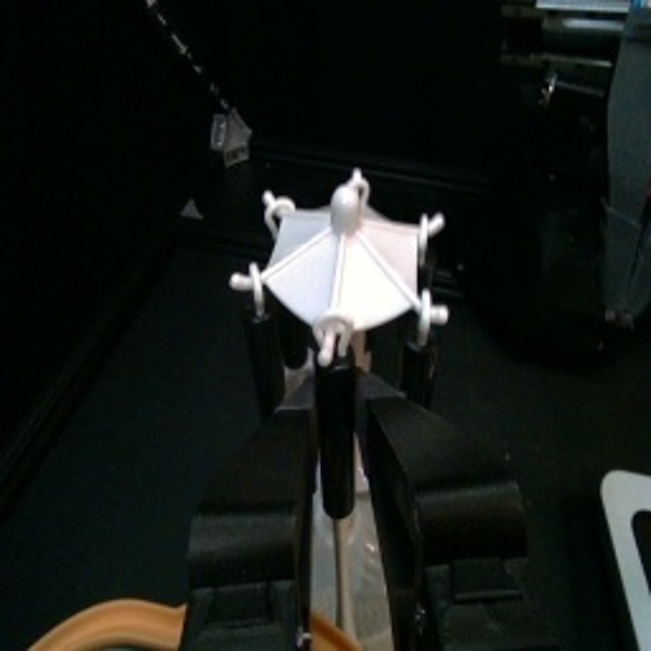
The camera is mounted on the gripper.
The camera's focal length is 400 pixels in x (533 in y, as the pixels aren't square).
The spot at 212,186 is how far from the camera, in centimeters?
The spot at 212,186 sits about 55.3 cm away.
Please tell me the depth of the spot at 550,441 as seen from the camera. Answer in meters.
0.338 m or so.
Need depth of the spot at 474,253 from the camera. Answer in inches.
17.4 in or so.
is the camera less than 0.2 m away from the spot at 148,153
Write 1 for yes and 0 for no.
0
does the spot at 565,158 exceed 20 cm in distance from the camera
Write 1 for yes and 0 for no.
1
